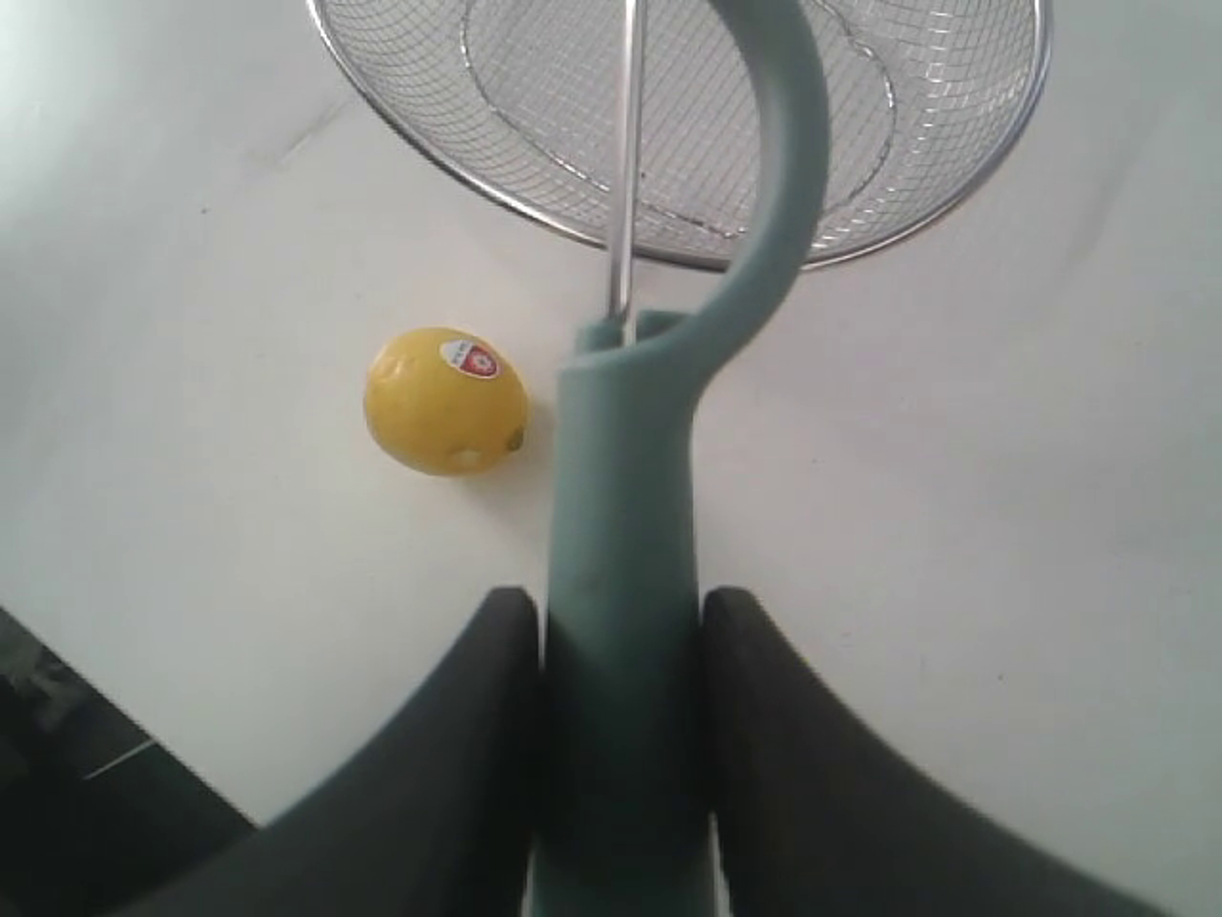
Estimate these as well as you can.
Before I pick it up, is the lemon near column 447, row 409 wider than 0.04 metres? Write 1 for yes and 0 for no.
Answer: 1
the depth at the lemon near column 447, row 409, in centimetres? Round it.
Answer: Around 34 centimetres.
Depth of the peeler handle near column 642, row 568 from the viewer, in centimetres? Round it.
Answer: Around 11 centimetres.
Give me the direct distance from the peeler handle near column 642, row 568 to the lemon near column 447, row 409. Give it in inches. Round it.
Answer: Around 9 inches.
